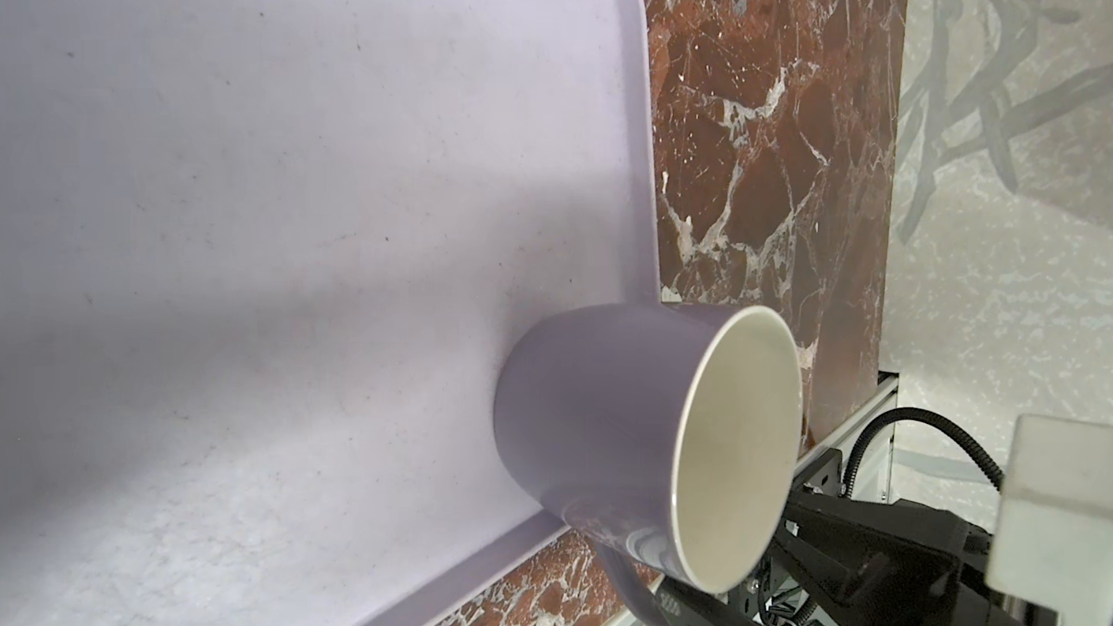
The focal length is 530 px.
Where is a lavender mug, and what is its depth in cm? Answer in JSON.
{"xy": [647, 410], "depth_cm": 15.1}
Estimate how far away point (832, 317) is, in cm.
46.9
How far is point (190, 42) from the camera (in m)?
0.128
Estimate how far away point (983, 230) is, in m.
0.562
